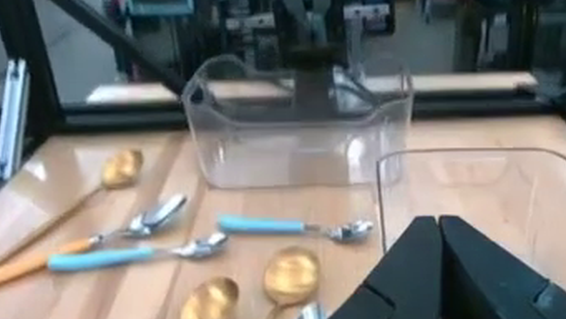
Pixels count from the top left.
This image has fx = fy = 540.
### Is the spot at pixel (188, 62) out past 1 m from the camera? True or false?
true

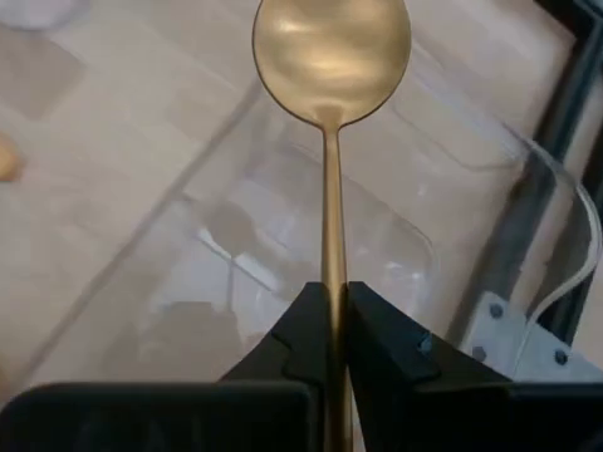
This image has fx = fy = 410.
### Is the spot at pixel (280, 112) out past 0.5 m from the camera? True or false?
false

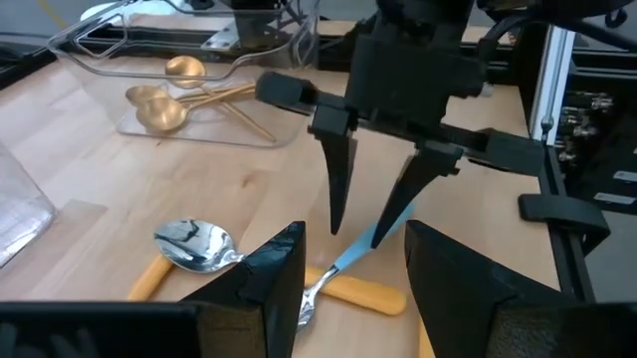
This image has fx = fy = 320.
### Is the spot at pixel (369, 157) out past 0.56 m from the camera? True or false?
false

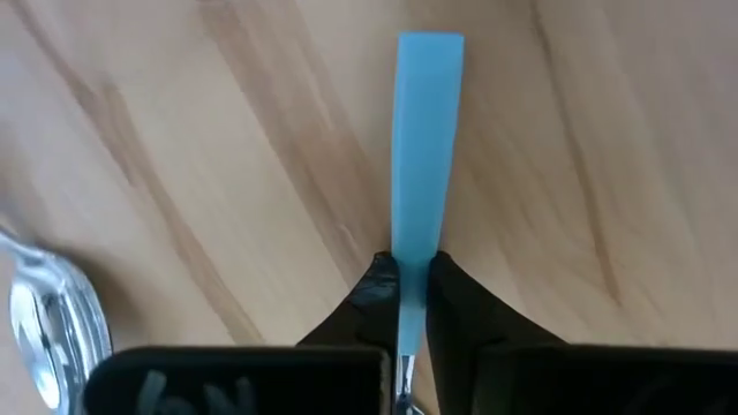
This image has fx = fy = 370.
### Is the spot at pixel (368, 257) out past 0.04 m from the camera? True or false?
true

